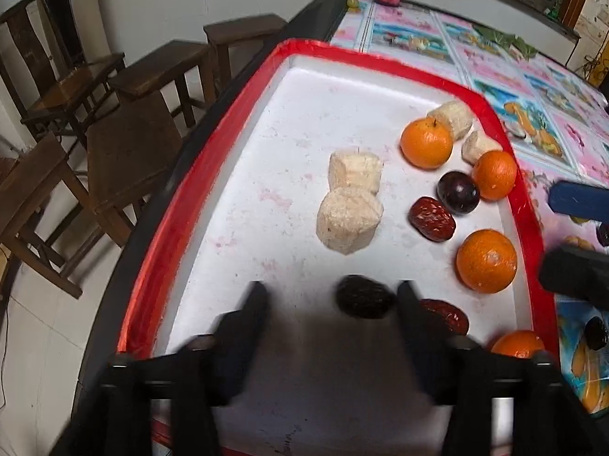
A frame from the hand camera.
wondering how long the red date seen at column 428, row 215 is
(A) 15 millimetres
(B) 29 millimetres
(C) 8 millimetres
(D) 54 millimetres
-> B
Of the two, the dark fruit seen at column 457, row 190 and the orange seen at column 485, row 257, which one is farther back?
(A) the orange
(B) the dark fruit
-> B
